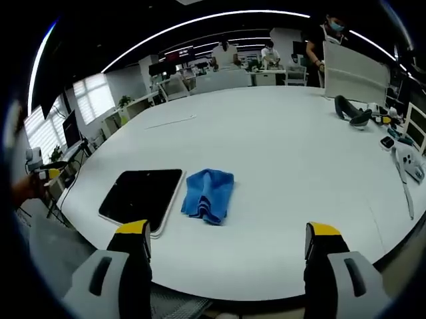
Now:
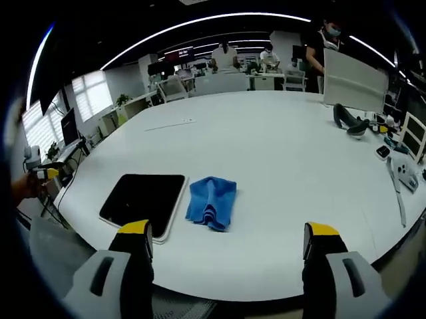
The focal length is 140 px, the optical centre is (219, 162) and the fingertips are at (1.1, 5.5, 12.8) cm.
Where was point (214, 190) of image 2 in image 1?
[210, 182]
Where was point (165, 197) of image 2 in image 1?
[162, 191]
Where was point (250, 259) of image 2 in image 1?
[247, 255]
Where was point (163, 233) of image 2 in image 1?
[158, 227]
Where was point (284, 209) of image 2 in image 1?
[284, 201]
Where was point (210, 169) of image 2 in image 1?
[208, 162]
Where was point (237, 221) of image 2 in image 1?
[235, 215]
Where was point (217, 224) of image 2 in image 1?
[212, 217]
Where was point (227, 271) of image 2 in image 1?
[223, 267]
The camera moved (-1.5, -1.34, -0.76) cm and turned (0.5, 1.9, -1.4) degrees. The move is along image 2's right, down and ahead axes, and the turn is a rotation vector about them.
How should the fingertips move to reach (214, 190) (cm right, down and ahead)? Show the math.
Same point in image 1: (210, 182)
Lens distortion: small
Corrected for the turn = (210, 182) rotated by (-0.5, -1.9, 1.4) degrees = (205, 183)
Parallax in x = 205 − 214 = -9 px, too small to triangulate
Depth by eye ≈ 24.9 cm
Right of the camera ≈ -1.0 cm
Down from the camera ≈ 5.2 cm
Offset = (right, down, depth) − fingertips = (-1.0, 5.2, 24.9) − (1.1, 5.5, 12.8) = (-2.1, -0.3, 12.1) cm
Between the fingers? no
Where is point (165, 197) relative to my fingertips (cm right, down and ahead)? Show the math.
Same point in image 1: (162, 191)
Lens distortion: small
Corrected for the turn = (162, 191) rotated by (-0.5, -1.9, 1.4) degrees = (156, 191)
Parallax in x = 156 − 165 = -9 px, too small to triangulate
Depth by eye ≈ 26.8 cm
Right of the camera ≈ -11.2 cm
Down from the camera ≈ 7.2 cm
Offset = (right, down, depth) − fingertips = (-11.2, 7.2, 26.8) − (1.1, 5.5, 12.8) = (-12.3, 1.7, 14.0) cm
Between the fingers? no
